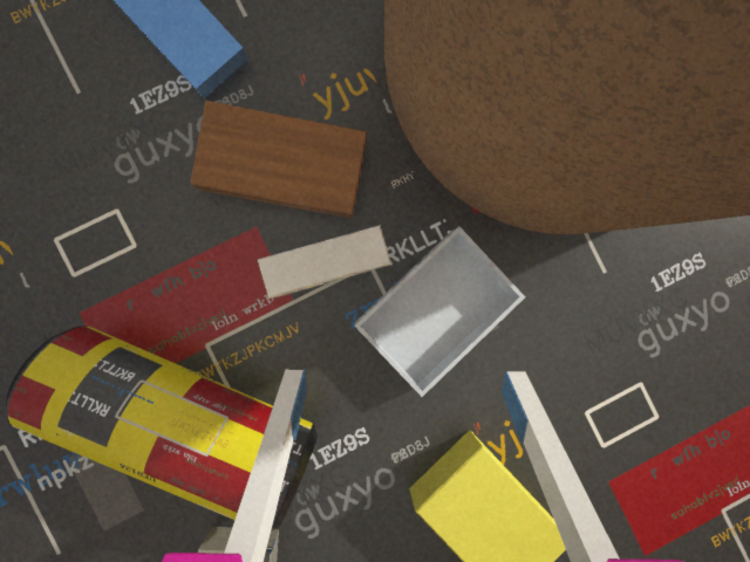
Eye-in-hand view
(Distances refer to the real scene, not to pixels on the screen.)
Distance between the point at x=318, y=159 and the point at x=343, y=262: 2 inches
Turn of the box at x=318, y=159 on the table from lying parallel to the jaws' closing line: 10 degrees
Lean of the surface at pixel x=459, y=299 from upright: 90 degrees
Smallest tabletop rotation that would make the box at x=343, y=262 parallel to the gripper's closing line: 16 degrees
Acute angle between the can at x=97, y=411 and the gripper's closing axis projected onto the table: 24 degrees
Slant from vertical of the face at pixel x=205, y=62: 90 degrees
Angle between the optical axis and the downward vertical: 3 degrees
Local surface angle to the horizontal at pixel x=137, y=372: 58 degrees
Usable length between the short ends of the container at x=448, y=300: 3 inches
